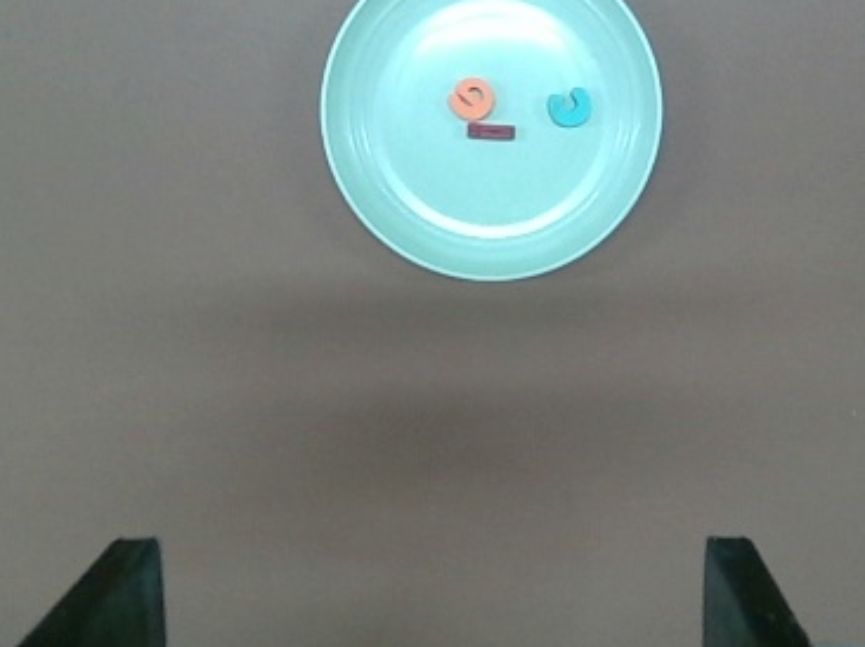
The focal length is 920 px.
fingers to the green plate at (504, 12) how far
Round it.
roughly 16 inches

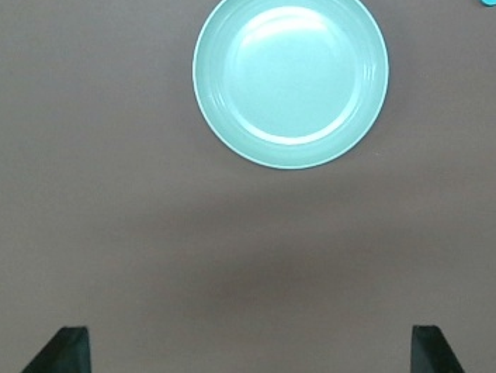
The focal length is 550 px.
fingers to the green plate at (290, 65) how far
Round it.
roughly 17 inches

